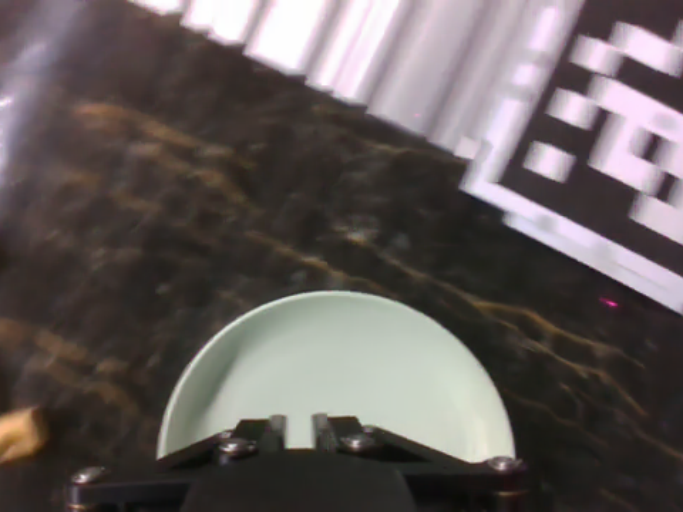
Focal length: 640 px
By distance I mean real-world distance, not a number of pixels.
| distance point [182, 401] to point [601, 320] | 9.7 inches |
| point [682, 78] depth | 14.9 inches |
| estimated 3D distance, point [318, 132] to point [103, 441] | 8.8 inches |
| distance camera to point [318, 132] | 14.8 inches |
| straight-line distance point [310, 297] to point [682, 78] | 9.7 inches |
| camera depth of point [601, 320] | 15.2 inches |
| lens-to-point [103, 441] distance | 15.0 inches |
